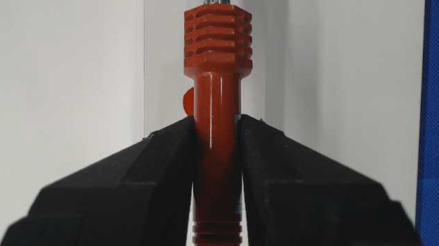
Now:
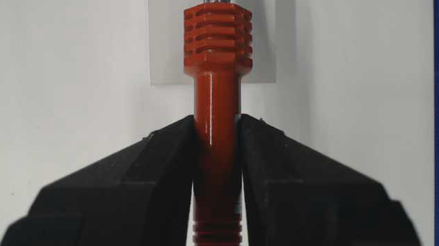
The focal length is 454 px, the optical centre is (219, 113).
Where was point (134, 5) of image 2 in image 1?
[131, 130]
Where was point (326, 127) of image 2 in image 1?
hidden
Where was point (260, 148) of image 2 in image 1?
on the gripper
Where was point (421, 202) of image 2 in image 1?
out of view
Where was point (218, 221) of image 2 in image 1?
moved
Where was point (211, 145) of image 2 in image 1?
moved
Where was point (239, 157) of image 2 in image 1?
moved
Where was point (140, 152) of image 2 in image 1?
on the gripper
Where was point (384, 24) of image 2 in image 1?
[370, 147]
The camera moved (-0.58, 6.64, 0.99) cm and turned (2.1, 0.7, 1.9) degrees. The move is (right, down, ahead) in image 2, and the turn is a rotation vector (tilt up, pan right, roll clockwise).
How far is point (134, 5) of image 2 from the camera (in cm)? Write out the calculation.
In image 1: (131, 130)
Lens distortion: small
Without the rotation = (131, 130) rotated by (-2.1, -0.7, -1.9) degrees = (126, 150)
Disparity in y = 150 - 5 = 145 px
Pixels from centre = 150 - 113 = 37 px
Depth = (focal length * move down - pixels from centre * move ahead) / disparity = (454 * 6.64 - 37 * 0.99) / 145 = (3014.56 - 36.63) / 145 = 2977.93 / 145 = 20.5 cm
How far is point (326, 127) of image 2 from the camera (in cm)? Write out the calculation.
In image 1: hidden, so can't triangulate
Estimated depth: about 21.7 cm
